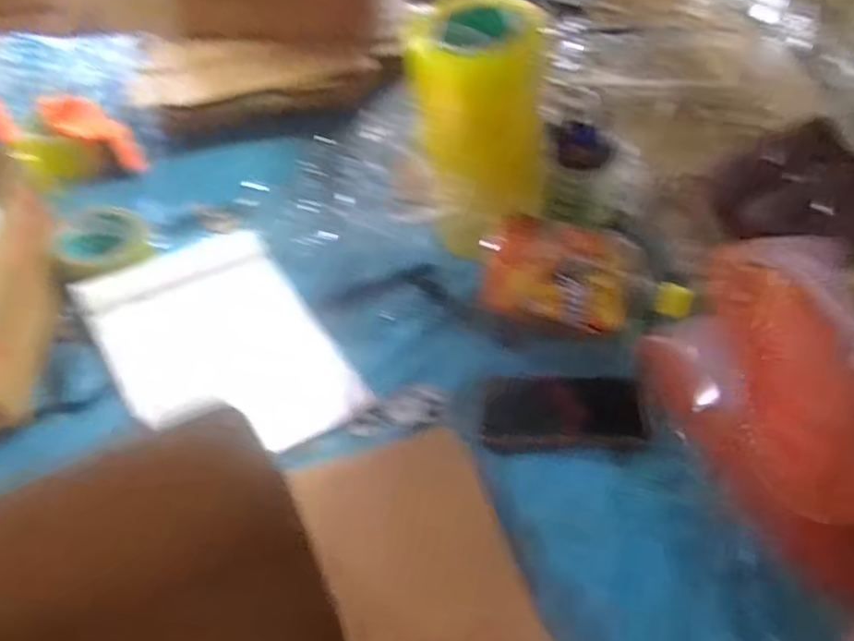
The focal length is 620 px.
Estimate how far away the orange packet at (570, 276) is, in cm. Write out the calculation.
Opposite edges: (483, 261), (636, 289)
Real size across the view ≈ 15.0 cm
Size in the image = √((636 − 483)² + (289 − 261)²) = 156 px
Distance = focal length × real size ÷ size in the image = 620 × 15.0 ÷ 156 = 59.6 cm
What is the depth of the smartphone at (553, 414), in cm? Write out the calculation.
Opposite edges: (479, 417), (643, 412)
Real size across the view ≈ 14.9 cm
Size in the image = √((643 − 479)² + (417 − 412)²) = 164 px
Distance = focal length × real size ÷ size in the image = 620 × 14.9 ÷ 164 = 56.3 cm
